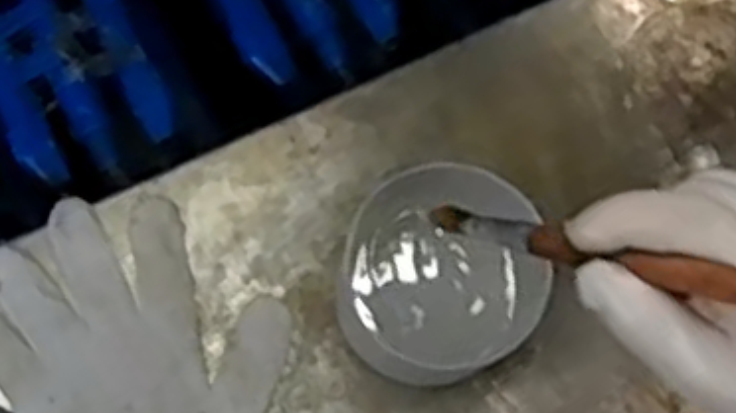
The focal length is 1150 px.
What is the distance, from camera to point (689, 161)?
2.069ft

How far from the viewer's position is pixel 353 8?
0.681 metres

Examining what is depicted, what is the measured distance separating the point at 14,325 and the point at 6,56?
17.0cm

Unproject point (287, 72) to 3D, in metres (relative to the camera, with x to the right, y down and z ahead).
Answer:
(-0.046, -0.076, 0.660)

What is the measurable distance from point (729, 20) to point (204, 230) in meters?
0.306

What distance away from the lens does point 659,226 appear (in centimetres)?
36.5

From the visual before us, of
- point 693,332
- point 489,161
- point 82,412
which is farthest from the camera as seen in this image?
point 489,161

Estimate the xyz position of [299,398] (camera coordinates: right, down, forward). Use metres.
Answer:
(-0.034, 0.097, 0.580)

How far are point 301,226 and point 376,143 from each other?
6.0 centimetres

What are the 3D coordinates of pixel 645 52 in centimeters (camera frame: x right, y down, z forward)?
(14.9, -8.3, 64.8)

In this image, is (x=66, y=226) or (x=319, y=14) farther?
(x=319, y=14)

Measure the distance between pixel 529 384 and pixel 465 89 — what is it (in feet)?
0.521

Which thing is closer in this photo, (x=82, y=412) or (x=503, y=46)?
(x=82, y=412)

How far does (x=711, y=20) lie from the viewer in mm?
655

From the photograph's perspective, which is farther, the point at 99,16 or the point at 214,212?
the point at 99,16

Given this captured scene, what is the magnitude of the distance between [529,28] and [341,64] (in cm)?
10.5

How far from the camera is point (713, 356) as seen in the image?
0.370 meters

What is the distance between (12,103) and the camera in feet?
2.113

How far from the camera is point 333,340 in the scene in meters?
0.590

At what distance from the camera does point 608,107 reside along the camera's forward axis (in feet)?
2.075

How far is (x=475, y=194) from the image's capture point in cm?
53.8

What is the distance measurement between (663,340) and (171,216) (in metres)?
0.298

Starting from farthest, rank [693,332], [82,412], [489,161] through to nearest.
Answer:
[489,161] > [82,412] > [693,332]
